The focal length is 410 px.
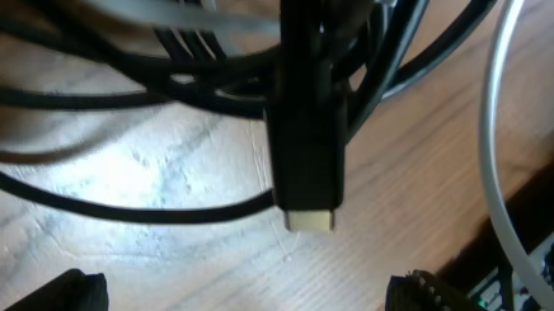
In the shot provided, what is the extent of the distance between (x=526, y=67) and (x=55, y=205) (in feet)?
0.835

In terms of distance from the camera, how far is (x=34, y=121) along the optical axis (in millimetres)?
120

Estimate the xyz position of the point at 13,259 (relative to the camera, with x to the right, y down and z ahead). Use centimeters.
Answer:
(-8.9, 3.5, 13.3)

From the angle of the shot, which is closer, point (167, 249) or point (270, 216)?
point (167, 249)

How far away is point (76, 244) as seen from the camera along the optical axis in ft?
0.468

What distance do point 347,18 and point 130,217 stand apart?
0.114m

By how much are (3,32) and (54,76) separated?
0.018 metres

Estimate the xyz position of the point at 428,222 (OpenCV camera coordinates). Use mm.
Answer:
(91, 40, 255)

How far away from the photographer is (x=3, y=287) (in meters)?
0.135

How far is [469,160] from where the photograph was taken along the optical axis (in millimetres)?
252

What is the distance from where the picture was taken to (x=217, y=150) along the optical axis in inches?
6.26

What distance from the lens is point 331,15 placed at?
2.59 inches

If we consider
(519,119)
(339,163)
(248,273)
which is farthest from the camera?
(519,119)

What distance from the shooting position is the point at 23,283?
13.8 centimetres

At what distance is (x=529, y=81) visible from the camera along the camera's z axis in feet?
0.830

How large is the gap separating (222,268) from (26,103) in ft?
0.349

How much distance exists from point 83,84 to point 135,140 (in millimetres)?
26

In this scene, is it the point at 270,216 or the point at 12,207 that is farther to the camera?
the point at 270,216

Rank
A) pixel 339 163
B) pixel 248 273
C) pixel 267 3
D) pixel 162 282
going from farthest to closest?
1. pixel 248 273
2. pixel 162 282
3. pixel 267 3
4. pixel 339 163

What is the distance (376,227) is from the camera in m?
0.229

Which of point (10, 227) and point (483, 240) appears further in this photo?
point (483, 240)

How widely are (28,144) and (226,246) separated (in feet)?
0.297

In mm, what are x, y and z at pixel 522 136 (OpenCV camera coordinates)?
(157, -12, 274)
